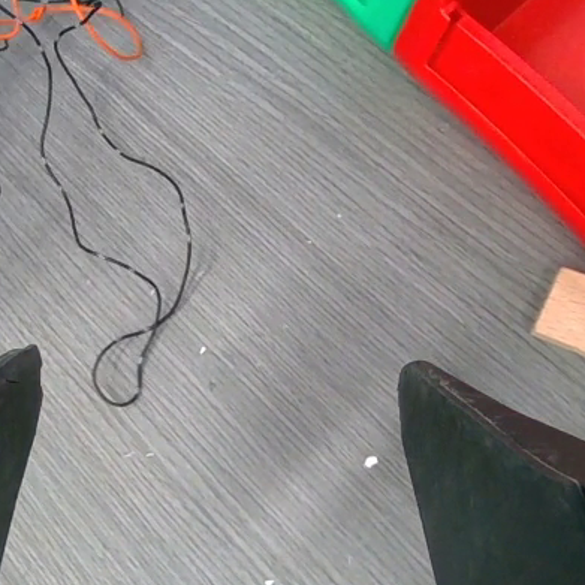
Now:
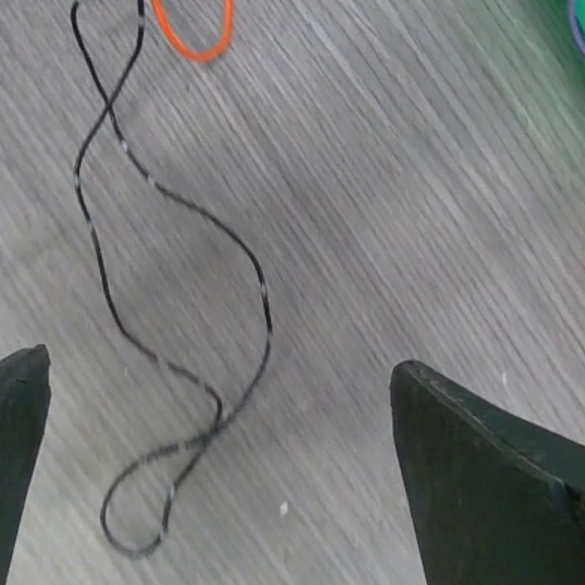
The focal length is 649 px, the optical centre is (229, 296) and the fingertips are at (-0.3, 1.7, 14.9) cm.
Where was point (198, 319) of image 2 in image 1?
[132, 232]
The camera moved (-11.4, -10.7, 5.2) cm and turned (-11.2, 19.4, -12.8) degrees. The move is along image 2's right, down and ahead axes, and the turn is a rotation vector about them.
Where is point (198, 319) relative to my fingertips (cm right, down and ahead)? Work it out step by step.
Match in image 1: (132, 232)
Lens distortion: small
Without the rotation = (132, 232) rotated by (11.2, -19.4, 12.8) degrees = (-88, 33)
Shift in x = -88 - 198 = -286 px
Pixels from centre = -88 - 229 = -317 px
Depth = (focal length * move right - pixels from centre * move ahead) / shift = (649 * (-11.4) - (-317) * 5.2) / (-286) = (-7398.6 - (-1648.4)) / (-286) = -5750.2 / (-286) = 20.1 cm
Right of the camera = (x - centre x) * depth / focal length = (198 - 229) * 20.1 / 649 = -1.0 cm
Down from the camera = (y - centre y) * depth / focal length = (319 - 296) * 20.1 / 649 = 0.7 cm
From the fingertips = (right, down, depth) - fingertips = (-1.0, 0.7, 20.1) - (-0.3, 1.7, 14.9) = (-0.7, -1.0, 5.2) cm
If I closed now, would that point be between the fingertips? no
